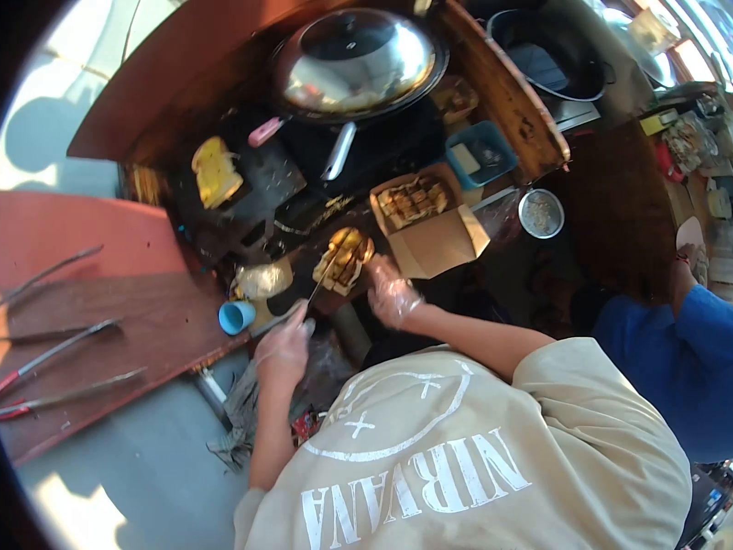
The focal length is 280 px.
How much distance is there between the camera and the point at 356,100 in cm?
41.7

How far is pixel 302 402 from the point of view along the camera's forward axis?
0.718 meters

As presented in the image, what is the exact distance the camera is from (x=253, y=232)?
1.727 feet

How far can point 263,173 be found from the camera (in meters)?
0.525

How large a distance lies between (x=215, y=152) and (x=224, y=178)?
6.9 centimetres

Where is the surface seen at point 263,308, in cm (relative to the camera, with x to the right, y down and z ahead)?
(-27.4, 8.6, 71.0)

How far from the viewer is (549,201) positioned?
1.738 feet

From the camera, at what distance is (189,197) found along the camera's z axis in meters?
0.565

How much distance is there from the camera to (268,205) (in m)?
0.526

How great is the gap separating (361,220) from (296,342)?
32.0cm

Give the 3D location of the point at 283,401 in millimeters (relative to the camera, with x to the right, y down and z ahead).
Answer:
(-136, 196, 401)

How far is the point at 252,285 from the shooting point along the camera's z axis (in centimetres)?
63.3

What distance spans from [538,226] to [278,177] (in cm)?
56.2

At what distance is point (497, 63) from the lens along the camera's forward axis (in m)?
0.357

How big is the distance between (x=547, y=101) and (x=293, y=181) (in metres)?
0.679

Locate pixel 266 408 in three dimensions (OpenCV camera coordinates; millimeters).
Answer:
(-162, 206, 389)

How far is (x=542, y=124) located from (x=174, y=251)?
81.2 cm
